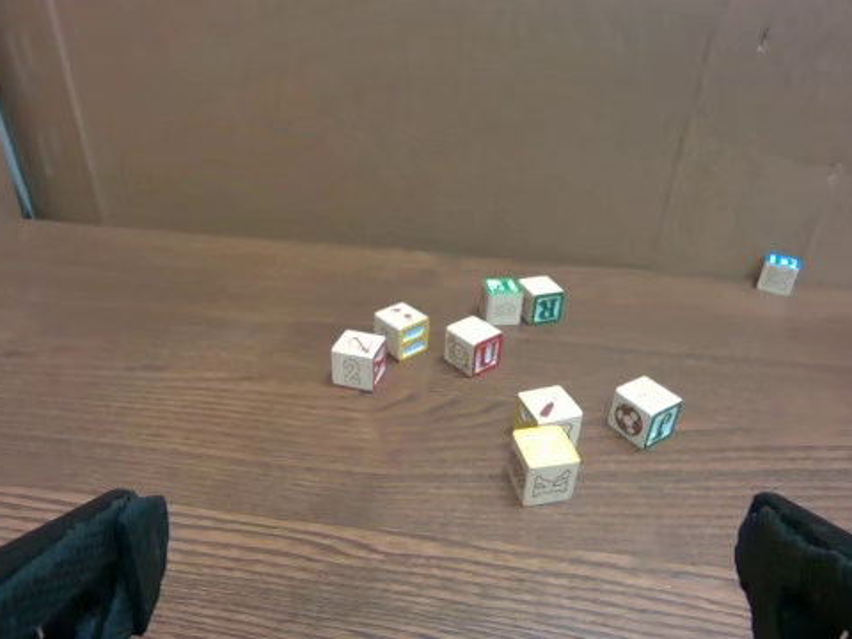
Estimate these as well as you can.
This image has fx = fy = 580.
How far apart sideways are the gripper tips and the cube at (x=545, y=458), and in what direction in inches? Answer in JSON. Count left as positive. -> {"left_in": -2.4}
